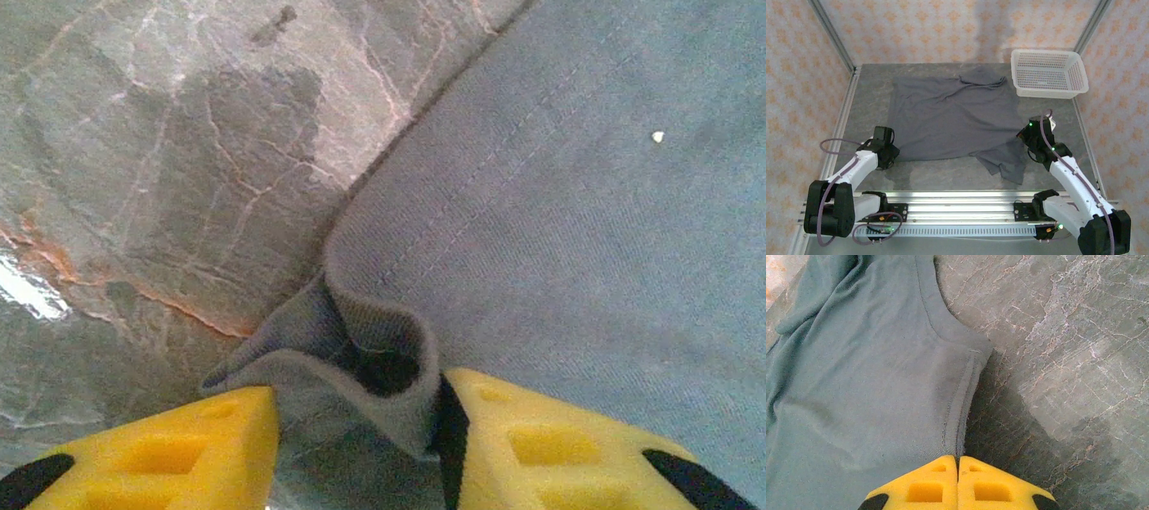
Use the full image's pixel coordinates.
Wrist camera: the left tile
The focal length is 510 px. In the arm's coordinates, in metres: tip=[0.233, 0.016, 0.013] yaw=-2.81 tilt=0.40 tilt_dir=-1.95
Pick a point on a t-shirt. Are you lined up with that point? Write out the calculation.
T-shirt: pixel (586, 156)
Going straight down, the gripper lands at: (354, 396)
Gap right in the image ≈ 0.052 m
Gap up in the image ≈ 0.043 m
Image right, in the arm's axes = (cos(yaw), sin(yaw)) = (cos(-2.81), sin(-2.81)) = (-0.946, -0.326)
Image up, in the arm's axes = (-sin(yaw), cos(yaw)) = (0.326, -0.946)
Move = gap right · image right + gap up · image up = 0.052 · (-0.946, -0.326) + 0.043 · (0.326, -0.946) = (-0.035, -0.058) m
New position = tip + move = (0.233, 0.016) + (-0.035, -0.058) = (0.198, -0.042) m
Length of the move = √((-0.035)² + (-0.058)²) = 0.068 m
Lined up (within 0.02 m)? 0.068 ≥ 0.02, so no
